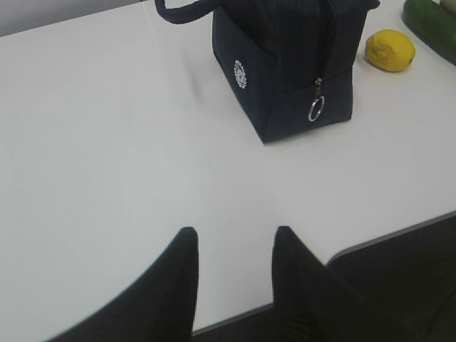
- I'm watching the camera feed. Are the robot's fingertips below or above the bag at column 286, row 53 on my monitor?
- Below.
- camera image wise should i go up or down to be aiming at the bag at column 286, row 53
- Up.
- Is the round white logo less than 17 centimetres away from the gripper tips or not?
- Nope.
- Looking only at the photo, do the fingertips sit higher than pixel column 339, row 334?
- Yep.
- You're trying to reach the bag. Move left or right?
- Right.
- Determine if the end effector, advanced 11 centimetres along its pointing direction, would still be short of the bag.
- Yep.
